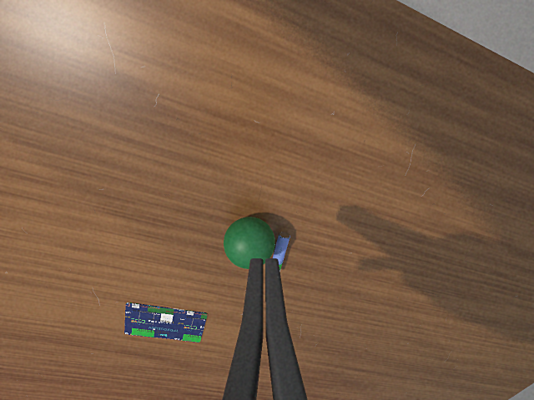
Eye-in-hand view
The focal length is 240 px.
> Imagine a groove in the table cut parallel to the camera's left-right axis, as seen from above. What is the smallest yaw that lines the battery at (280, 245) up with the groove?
79°
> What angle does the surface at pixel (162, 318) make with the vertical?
90°
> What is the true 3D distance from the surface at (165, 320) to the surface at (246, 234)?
171 mm
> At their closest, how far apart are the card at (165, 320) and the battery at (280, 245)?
96 mm
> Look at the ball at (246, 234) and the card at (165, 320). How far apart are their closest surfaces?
104 mm
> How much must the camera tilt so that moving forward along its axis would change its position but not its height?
62°
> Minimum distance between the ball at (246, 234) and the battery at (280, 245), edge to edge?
9 mm
